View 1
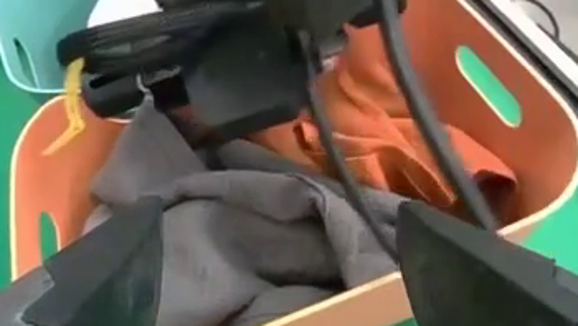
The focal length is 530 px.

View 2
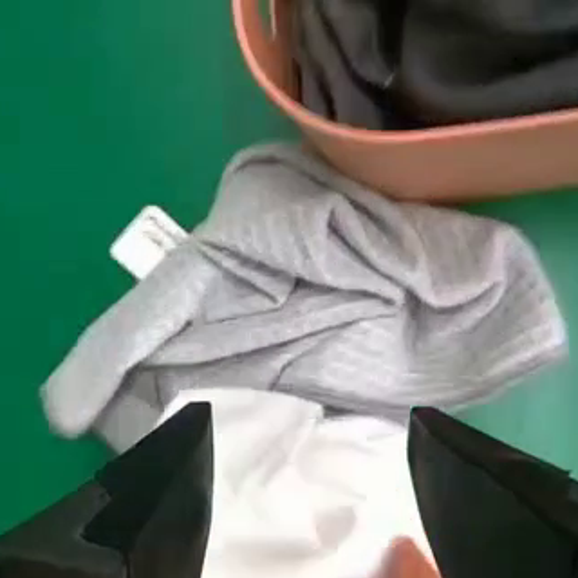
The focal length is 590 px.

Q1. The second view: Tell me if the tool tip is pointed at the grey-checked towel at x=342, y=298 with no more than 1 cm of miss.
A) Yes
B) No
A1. B

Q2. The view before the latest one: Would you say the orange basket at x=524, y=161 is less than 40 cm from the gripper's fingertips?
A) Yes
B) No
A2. A

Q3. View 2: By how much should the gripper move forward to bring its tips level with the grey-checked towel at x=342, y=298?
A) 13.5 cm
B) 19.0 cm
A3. A

